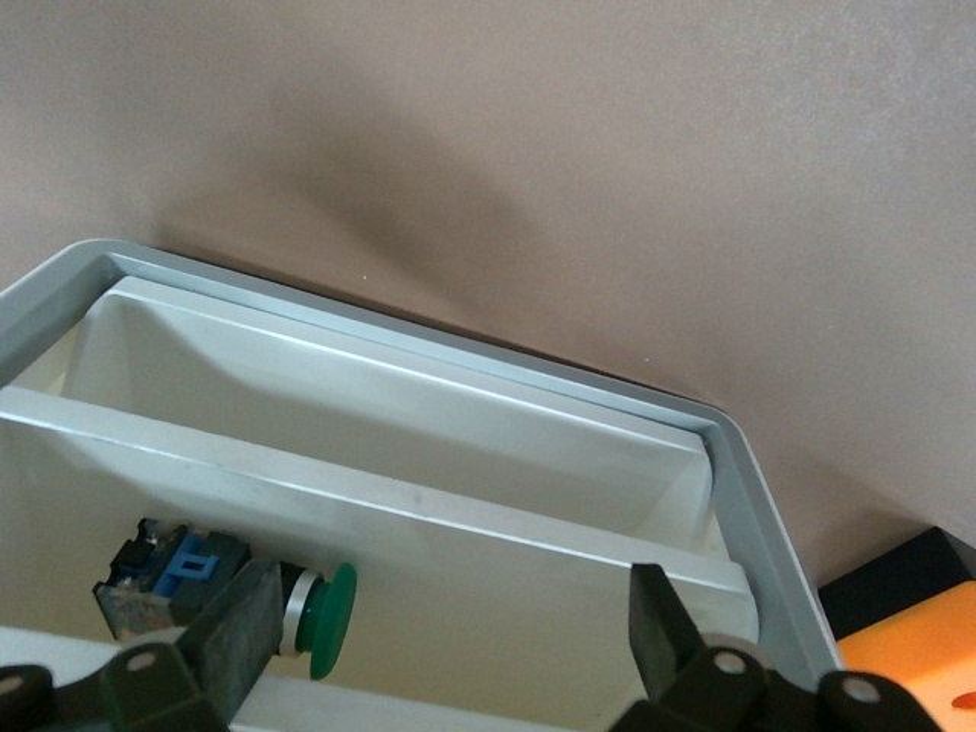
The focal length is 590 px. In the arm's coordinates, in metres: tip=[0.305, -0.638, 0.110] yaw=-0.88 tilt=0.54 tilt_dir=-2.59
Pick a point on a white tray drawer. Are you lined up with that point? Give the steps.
White tray drawer: pixel (459, 519)
Going straight down, the gripper lands at: (468, 504)
Gap right in the image ≈ -0.003 m
Gap up in the image ≈ -0.003 m
Image right, in the arm's axes = (cos(yaw), sin(yaw)) = (cos(-0.88), sin(-0.88)) = (0.637, -0.771)
Image up, in the arm's axes = (-sin(yaw), cos(yaw)) = (0.771, 0.637)
Move = gap right × image right + gap up × image up = -0.003 × (0.637, -0.771) + (-0.003) × (0.771, 0.637) = (-0.004, 0.000) m
Goal = tip + move = (0.305, -0.638) + (-0.004, 0.000) = (0.301, -0.638) m
Length of the move = √((-0.004)² + 0.000²) = 0.004 m
Lined up (within 0.02 m)? 0.004 < 0.02, so yes
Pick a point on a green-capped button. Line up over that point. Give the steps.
Green-capped button: pixel (324, 616)
Going straight down, the gripper lands at: (468, 504)
Gap right in the image ≈ -0.047 m
Gap up in the image ≈ -0.033 m
Image right, in the arm's axes = (cos(yaw), sin(yaw)) = (cos(-0.88), sin(-0.88)) = (0.637, -0.771)
Image up, in the arm's axes = (-sin(yaw), cos(yaw)) = (0.771, 0.637)
Move = gap right × image right + gap up × image up = -0.047 × (0.637, -0.771) + (-0.033) × (0.771, 0.637) = (-0.055, 0.015) m
Goal = tip + move = (0.305, -0.638) + (-0.055, 0.015) = (0.250, -0.623) m
Length of the move = √((-0.055)² + 0.015²) = 0.057 m
Lined up to begin with (within 0.02 m)? 0.057 ≥ 0.02, so no
